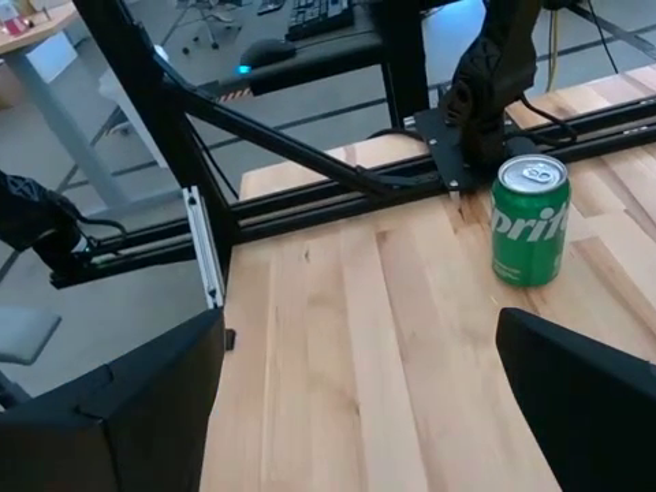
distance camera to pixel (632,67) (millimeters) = 2250
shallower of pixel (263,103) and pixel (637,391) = pixel (637,391)
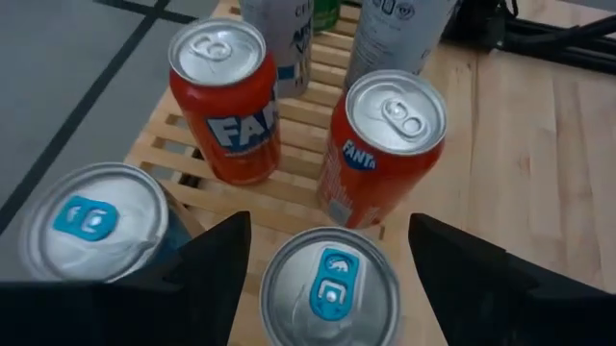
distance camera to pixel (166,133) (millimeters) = 287
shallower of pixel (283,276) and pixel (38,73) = pixel (283,276)
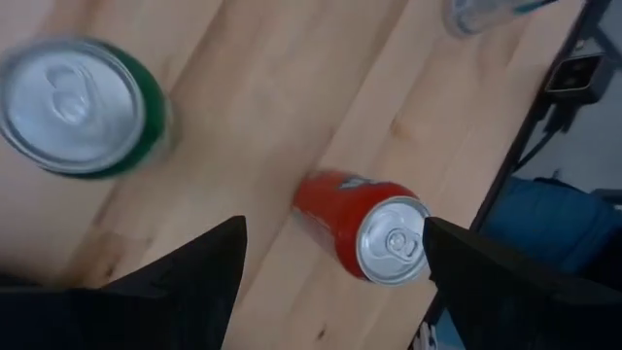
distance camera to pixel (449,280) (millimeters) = 91
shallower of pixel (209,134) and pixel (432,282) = pixel (209,134)
